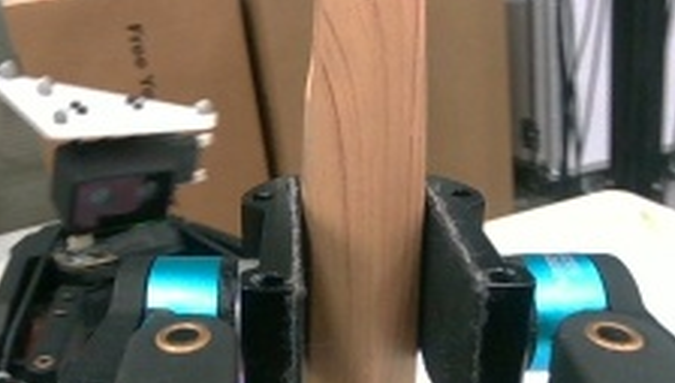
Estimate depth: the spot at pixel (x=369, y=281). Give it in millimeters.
96 millimeters
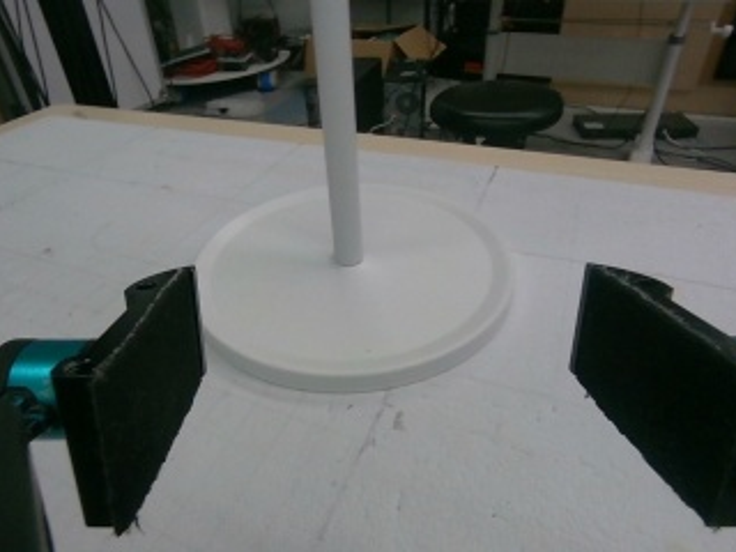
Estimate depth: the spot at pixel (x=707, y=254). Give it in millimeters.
339 millimeters
